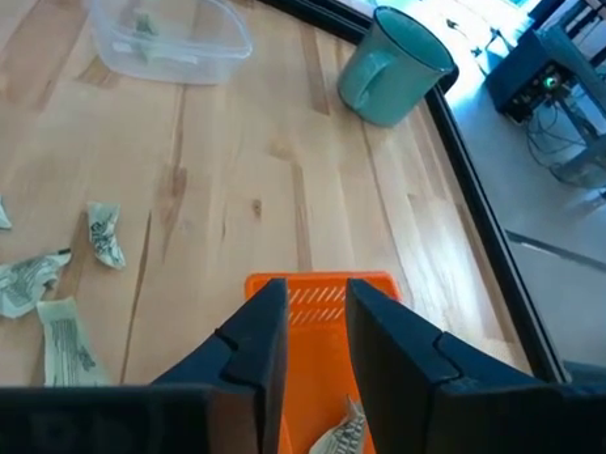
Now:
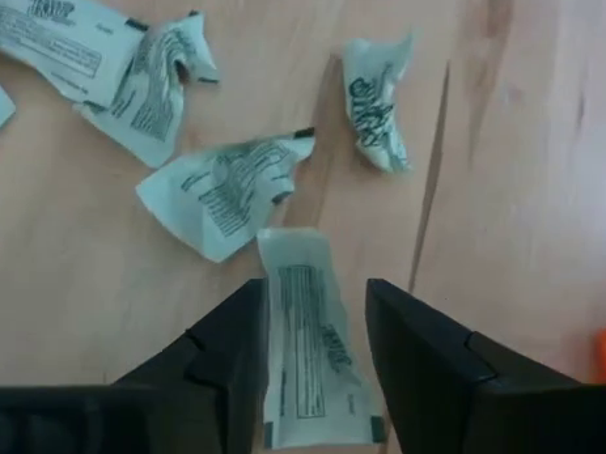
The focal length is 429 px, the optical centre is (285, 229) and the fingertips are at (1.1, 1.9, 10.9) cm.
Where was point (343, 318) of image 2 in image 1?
[90, 343]
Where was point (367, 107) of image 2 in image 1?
[99, 236]
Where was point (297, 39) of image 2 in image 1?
[60, 204]
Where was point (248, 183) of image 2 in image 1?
[30, 279]
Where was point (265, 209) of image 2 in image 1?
[40, 291]
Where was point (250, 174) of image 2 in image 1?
[31, 274]
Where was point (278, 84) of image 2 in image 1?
[48, 228]
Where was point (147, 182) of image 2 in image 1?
out of view
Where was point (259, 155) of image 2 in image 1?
[36, 263]
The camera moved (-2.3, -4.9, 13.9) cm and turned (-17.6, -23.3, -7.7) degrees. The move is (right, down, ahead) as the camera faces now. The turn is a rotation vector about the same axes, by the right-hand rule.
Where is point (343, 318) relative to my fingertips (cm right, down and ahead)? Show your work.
In image 1: (90, 343)
Lens distortion: small
Corrected for the turn = (90, 343) rotated by (17.6, 23.3, 7.7) degrees = (276, 190)
Shift in y = 190 − 318 = -128 px
Pixels from centre = 190 − 229 = -39 px
Depth = (focal length × move down − pixels from centre × move ahead) ÷ shift = (429 × (-4.9) − (-39) × 13.9) ÷ (-128) = (-2102.1 − (-542.1)) ÷ (-128) = -1560 ÷ (-128) = 12.2 cm
Right of the camera = (x − centre x) × depth ÷ focal length = (343 − 285) × 12.2 ÷ 429 = 1.6 cm
Down from the camera = (y − centre y) × depth ÷ focal length = (318 − 229) × 12.2 ÷ 429 = 2.5 cm
Offset = (right, down, depth) − fingertips = (1.6, 2.5, 12.2) − (1.1, 1.9, 10.9) = (0.5, 0.6, 1.3) cm
Is that point where the fingertips would close? maybe
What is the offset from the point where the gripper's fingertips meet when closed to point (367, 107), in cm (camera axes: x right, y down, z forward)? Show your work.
In image 1: (99, 236)
Lens distortion: small
Corrected for the turn = (99, 236) rotated by (17.6, 23.3, 7.7) degrees = (290, 91)
Shift in x = 290 − 367 = -77 px
Pixels from centre = 290 − 285 = 5 px
Depth = (focal length × move right − pixels from centre × move ahead) ÷ shift = (429 × (-2.3) − 5 × 13.9) ÷ (-77) = (-986.7 − 69.5) ÷ (-77) = -1056.2 ÷ (-77) = 13.7 cm
Right of the camera = (x − centre x) × depth ÷ focal length = (367 − 285) × 13.7 ÷ 429 = 2.6 cm
Down from the camera = (y − centre y) × depth ÷ focal length = (107 − 229) × 13.7 ÷ 429 = -3.9 cm
Offset = (right, down, depth) − fingertips = (2.6, -3.9, 13.7) − (1.1, 1.9, 10.9) = (1.5, -5.8, 2.8) cm
Is that point where the fingertips would close? no
